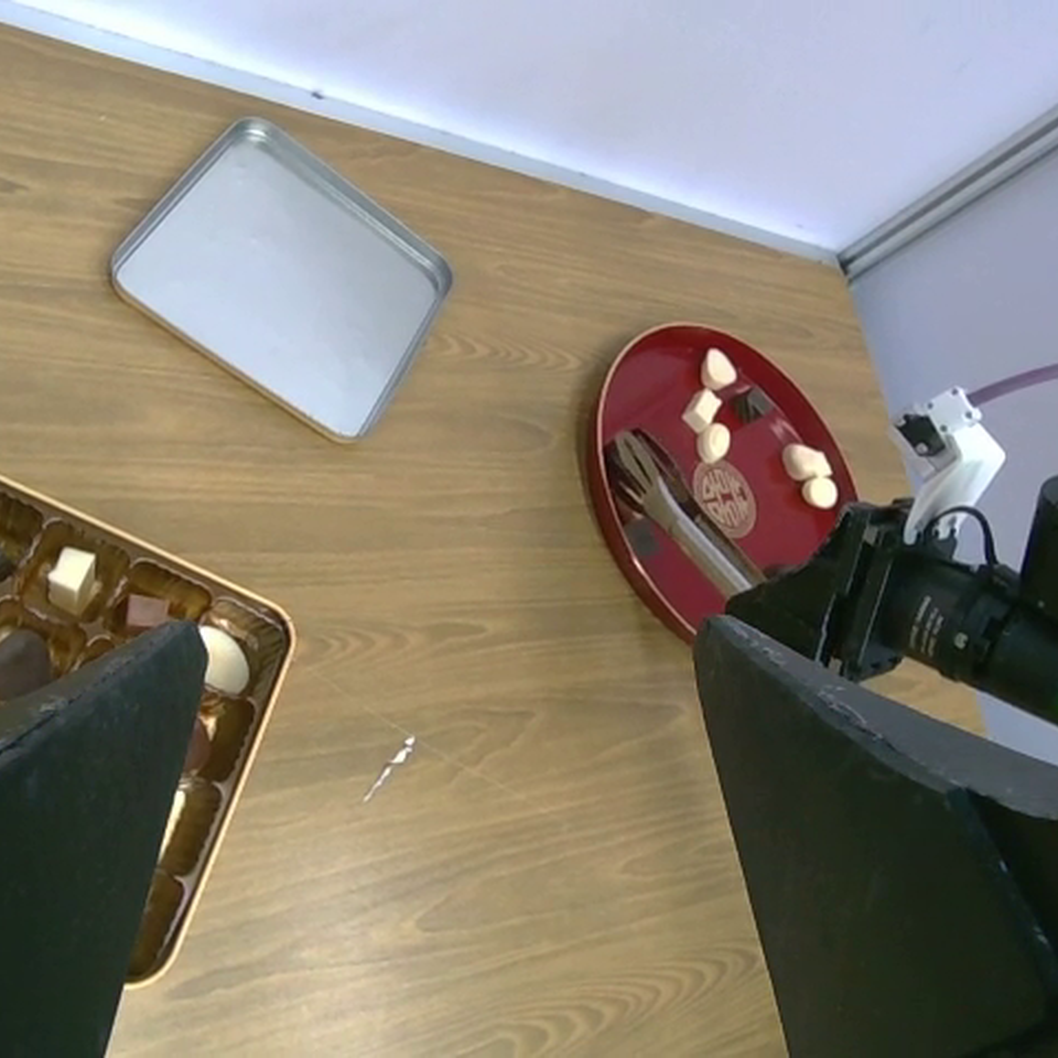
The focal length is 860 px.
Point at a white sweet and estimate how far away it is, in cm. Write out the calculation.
Location: (230, 673)
Edges: (221, 631), (229, 692)
Size in pixels = sqrt((229 - 221)^2 + (692 - 631)^2) = 62 px
Real size ≈ 3.2 cm
Depth = focal length * real size / size in pixels = 860 * 3.2 / 62 = 44.4 cm
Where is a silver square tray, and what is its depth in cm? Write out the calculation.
Location: (267, 263)
Edges: (171, 192), (413, 361)
Size in pixels = sqrt((413 - 171)^2 + (361 - 192)^2) = 295 px
Real size ≈ 19.0 cm
Depth = focal length * real size / size in pixels = 860 * 19.0 / 295 = 55.4 cm
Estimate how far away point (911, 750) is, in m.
0.086
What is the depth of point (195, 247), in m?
0.550
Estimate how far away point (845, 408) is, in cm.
86.9
